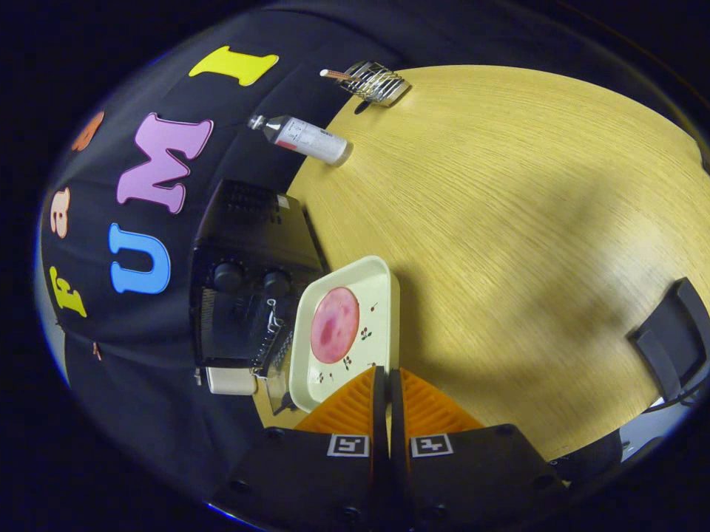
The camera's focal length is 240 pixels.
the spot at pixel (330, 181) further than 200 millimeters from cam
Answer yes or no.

yes

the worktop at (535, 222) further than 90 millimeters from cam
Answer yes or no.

yes

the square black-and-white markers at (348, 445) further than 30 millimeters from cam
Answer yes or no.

yes

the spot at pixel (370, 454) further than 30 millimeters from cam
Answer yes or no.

yes

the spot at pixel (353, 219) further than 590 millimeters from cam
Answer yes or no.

no

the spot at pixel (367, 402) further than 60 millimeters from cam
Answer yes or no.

yes

